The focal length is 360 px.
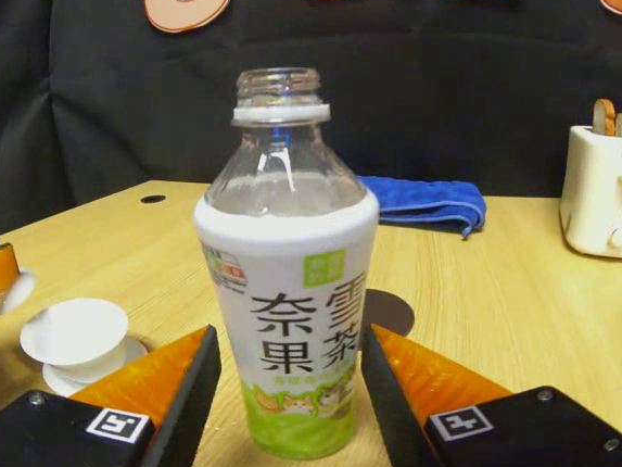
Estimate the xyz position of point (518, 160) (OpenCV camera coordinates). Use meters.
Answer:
(0.347, -0.122, 0.493)

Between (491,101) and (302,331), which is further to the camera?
(491,101)

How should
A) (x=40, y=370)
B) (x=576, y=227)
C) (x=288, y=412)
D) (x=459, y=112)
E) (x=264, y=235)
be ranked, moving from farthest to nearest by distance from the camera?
(x=459, y=112), (x=576, y=227), (x=40, y=370), (x=288, y=412), (x=264, y=235)

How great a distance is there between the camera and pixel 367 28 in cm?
45.3

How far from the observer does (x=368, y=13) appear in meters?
0.44

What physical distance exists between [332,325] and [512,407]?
0.232 ft

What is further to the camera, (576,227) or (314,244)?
(576,227)

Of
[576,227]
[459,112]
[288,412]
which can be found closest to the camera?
[288,412]

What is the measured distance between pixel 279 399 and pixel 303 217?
96 millimetres

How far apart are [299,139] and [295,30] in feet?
1.70

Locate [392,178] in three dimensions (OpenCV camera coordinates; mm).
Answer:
(142, -104, 586)

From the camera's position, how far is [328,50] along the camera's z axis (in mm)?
495

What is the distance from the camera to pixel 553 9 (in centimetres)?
32.6

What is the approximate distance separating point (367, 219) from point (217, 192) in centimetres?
4.9

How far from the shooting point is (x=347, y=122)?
21.71 inches

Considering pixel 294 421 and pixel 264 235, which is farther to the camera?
pixel 294 421

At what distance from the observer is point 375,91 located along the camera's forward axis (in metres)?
0.51

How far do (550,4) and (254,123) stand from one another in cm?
56.6

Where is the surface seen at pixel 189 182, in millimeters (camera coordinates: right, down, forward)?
(-274, -124, 745)

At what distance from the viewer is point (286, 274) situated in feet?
0.34

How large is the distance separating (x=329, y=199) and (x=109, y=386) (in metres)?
0.11

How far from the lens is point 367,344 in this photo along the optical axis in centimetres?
15.1

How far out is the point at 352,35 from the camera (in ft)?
1.53
